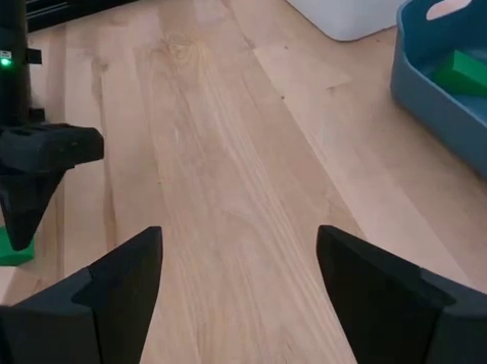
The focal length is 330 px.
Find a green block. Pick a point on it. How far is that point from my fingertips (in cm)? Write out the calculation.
Where the fingertips would meet: at (239, 238), depth ≈ 10.9 cm
Green block: at (465, 76), depth ≈ 28.6 cm
Forward = object depth - fingertip depth = 28.6 - 10.9 = 17.7 cm
Right of the fingertips ≈ 21.6 cm
Down from the fingertips ≈ -11.0 cm
Distance = √(forward² + right² + down²) = √(17.7² + 21.6² + (-11.0)²) = 30.0 cm
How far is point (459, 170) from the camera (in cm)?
26.0
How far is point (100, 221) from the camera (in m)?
0.292
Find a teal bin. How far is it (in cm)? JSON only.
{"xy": [485, 31], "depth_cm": 30.4}
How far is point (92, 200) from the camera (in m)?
0.307
